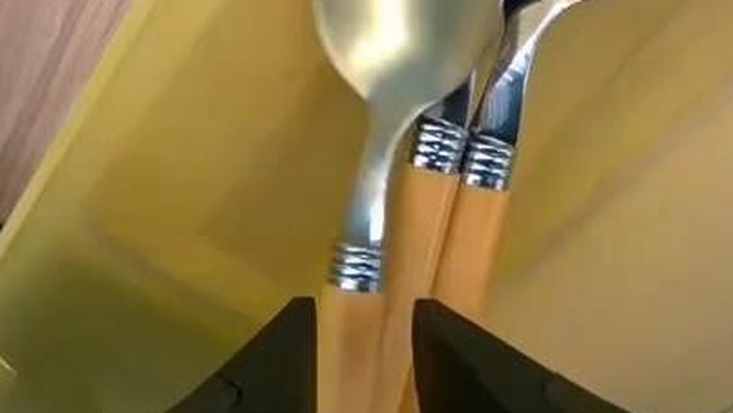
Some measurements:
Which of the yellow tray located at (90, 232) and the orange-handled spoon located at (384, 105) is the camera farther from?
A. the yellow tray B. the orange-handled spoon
A. the yellow tray
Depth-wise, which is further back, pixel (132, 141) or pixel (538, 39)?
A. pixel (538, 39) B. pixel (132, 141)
B. pixel (132, 141)
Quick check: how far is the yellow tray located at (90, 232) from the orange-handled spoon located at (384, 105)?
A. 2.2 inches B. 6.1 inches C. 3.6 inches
C. 3.6 inches
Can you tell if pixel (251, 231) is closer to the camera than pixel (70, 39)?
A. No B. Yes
A. No
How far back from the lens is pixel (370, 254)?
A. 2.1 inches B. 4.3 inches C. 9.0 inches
B. 4.3 inches
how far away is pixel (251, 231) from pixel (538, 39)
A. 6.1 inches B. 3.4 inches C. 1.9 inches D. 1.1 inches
B. 3.4 inches
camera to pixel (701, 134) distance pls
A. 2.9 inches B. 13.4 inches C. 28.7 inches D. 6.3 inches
D. 6.3 inches
